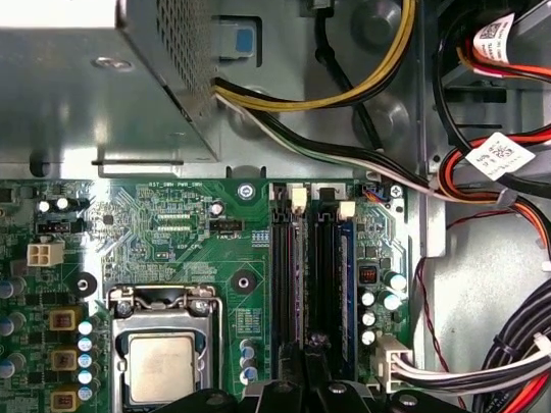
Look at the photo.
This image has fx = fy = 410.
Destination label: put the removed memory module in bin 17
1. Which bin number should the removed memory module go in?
Bin 17
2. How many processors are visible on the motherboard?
Just one
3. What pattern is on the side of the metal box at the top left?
It has a grid of small holes punched through it.
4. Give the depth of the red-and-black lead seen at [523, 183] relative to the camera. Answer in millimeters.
133 mm.
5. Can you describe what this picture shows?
It shows the inside of an open computer case, with a motherboard, bundled cables and a metal box, and part of a black gripper at the bottom edge.
